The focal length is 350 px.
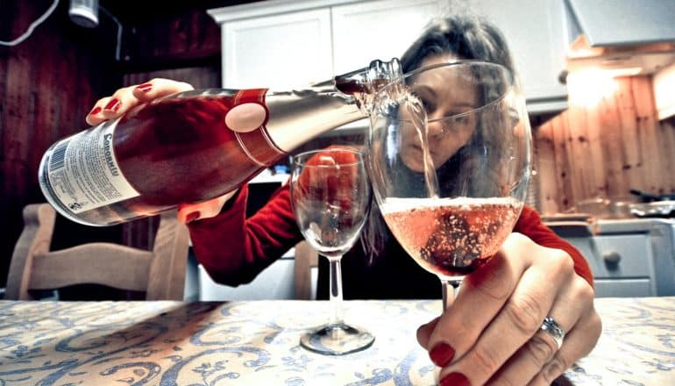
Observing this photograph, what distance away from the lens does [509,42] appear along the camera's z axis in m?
1.70

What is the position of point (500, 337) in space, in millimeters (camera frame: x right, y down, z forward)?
(97, 86, 211)

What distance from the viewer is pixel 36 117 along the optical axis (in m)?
1.66

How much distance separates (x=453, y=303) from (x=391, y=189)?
0.08 metres

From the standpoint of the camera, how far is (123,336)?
1.24ft

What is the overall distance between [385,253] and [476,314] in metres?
0.62

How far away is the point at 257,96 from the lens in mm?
409

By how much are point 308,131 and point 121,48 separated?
251 cm

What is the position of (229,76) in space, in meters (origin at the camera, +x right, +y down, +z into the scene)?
(-0.59, -0.63, 1.93)

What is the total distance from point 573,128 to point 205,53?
215cm

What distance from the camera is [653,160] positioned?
1.74 metres

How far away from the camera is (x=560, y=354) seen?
0.80 feet

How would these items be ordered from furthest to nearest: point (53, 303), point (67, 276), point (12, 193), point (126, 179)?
1. point (12, 193)
2. point (67, 276)
3. point (53, 303)
4. point (126, 179)

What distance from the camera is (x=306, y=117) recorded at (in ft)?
1.36

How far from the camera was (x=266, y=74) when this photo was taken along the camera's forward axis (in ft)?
6.20

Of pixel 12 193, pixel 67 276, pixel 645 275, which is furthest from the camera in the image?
pixel 12 193

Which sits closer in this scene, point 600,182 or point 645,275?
point 645,275

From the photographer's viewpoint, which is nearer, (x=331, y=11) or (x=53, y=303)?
(x=53, y=303)

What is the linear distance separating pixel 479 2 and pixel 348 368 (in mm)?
1867

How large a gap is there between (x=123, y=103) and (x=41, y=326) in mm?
287

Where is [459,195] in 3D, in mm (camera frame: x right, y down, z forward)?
(72, 1, 209)

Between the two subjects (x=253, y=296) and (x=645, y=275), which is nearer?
(x=645, y=275)

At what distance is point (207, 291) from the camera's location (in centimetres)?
163
